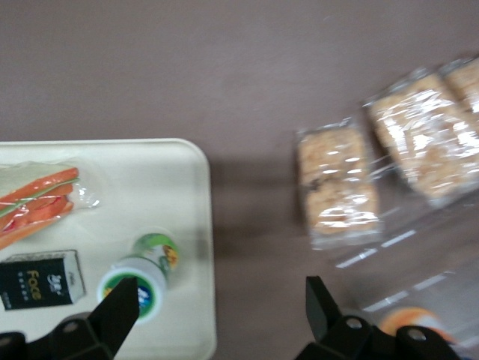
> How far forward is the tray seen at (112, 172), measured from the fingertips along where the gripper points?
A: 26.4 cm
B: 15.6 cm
B
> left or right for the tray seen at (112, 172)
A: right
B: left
B
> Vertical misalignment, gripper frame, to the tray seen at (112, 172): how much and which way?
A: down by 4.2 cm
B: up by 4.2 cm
B
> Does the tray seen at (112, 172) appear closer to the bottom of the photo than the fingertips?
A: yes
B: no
B
